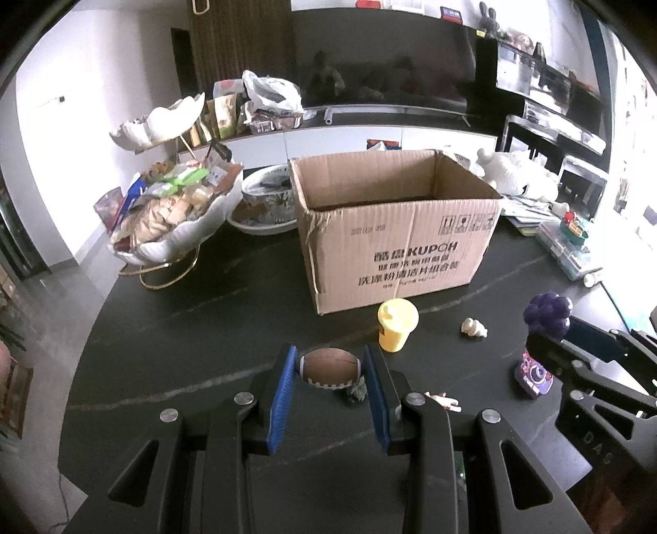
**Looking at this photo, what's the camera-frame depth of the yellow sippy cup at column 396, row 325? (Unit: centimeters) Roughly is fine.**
~24cm

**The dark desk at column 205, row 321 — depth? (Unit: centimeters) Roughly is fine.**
~33cm

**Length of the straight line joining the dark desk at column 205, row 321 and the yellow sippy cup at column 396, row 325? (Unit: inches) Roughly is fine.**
~10in

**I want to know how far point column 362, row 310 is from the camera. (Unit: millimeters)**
~323mm

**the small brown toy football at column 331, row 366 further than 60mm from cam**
yes

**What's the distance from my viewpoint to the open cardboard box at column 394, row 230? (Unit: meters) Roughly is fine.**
~0.24m

